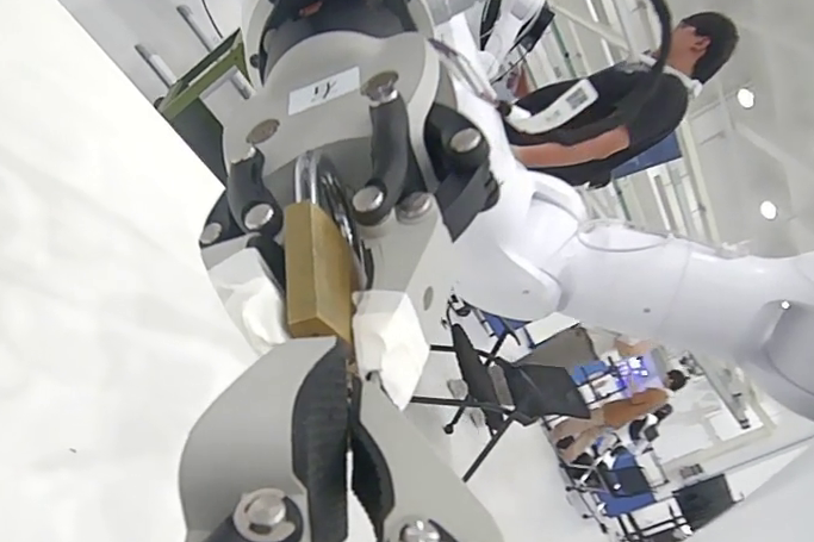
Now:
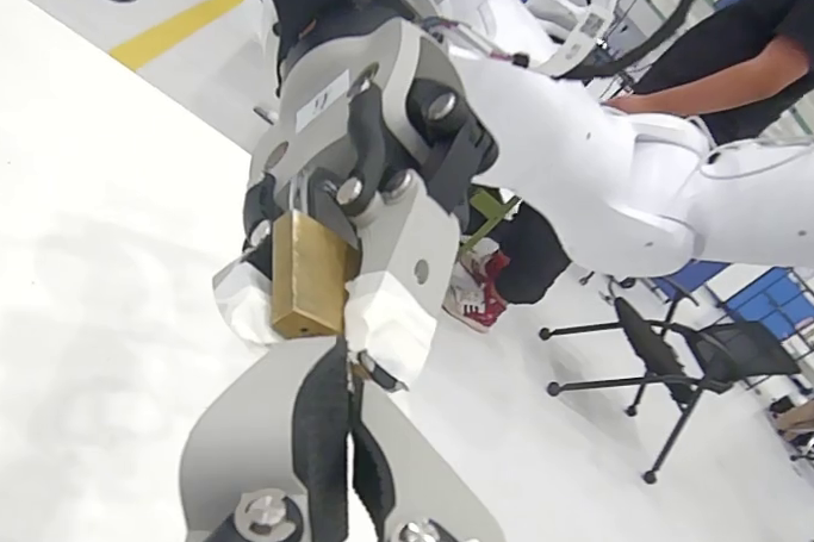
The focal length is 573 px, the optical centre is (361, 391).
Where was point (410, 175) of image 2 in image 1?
[430, 200]
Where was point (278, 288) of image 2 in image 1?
[295, 286]
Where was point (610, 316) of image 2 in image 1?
[447, 339]
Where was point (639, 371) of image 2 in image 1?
[462, 394]
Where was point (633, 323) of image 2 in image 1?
[465, 350]
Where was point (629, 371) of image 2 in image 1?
[454, 392]
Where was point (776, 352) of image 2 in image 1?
[572, 396]
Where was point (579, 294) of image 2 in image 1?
hidden
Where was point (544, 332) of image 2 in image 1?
hidden
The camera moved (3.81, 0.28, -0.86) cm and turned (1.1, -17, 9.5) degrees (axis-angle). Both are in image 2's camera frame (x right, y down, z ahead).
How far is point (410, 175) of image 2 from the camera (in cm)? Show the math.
Match in image 1: (430, 200)
Lens distortion: small
With the camera's turn undone = (430, 200) rotated by (-1.1, 17, -9.5) degrees = (577, 174)
Shift in x = 577 − 410 = 167 px
Pixels from centre = 577 − 361 = 216 px
Depth = (focal length × move right − pixels from centre × move ahead) / shift = (573 × 3.81 − 216 × (-0.86)) / 167 = (2183.13 − (-185.76)) / 167 = 2368.89 / 167 = 14.2 cm
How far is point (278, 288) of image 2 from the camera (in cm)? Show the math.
Match in image 1: (295, 286)
Lens distortion: small
With the camera's turn undone = (295, 286) rotated by (-1.1, 17, -9.5) degrees = (450, 295)
Shift in x = 450 − 278 = 172 px
Pixels from centre = 450 − 361 = 89 px
Depth = (focal length × move right − pixels from centre × move ahead) / shift = (573 × 3.81 − 89 × (-0.86)) / 172 = (2183.13 − (-76.54)) / 172 = 2259.67 / 172 = 13.1 cm
